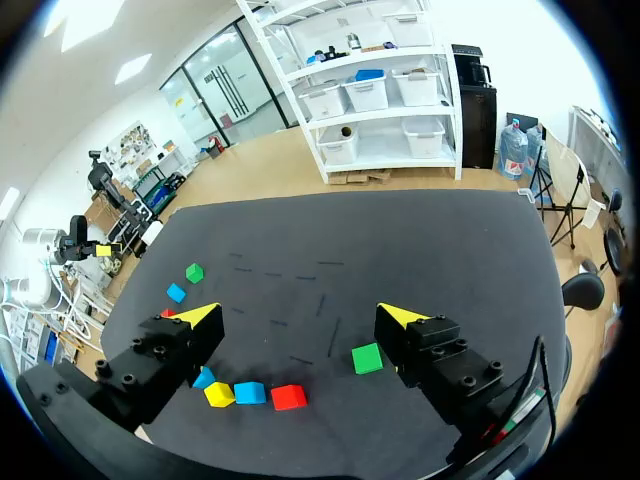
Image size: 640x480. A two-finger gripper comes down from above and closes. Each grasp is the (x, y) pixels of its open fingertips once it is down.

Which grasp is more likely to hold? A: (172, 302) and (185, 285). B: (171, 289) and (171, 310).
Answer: A

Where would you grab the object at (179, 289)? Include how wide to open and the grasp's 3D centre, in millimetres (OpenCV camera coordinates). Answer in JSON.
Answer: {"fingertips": [[177, 306], [179, 284]], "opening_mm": 67, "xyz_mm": [-302, 148, 420]}

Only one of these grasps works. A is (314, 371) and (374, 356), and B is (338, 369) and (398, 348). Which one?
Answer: B

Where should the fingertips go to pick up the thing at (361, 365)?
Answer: [[348, 366], [389, 354]]

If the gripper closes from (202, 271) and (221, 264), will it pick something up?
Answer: No

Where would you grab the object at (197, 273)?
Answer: [[190, 290], [202, 261]]

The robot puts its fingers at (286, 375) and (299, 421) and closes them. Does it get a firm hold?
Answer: Yes

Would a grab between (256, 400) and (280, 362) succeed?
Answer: No

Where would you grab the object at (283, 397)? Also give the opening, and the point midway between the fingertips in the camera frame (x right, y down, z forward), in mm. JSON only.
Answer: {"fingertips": [[279, 417], [305, 376]], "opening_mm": 71, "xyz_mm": [-18, 210, 209]}

